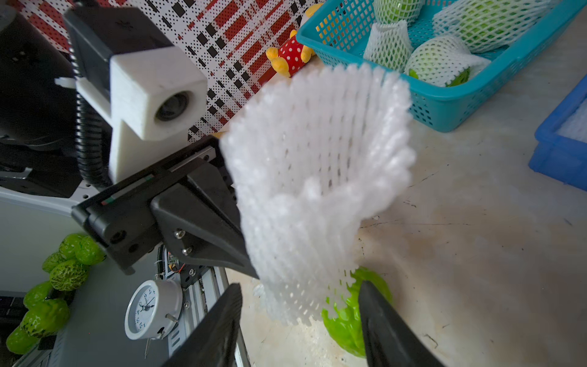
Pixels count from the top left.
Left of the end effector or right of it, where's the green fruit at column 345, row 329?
right
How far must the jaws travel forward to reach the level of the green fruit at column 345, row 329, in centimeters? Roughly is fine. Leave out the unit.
5
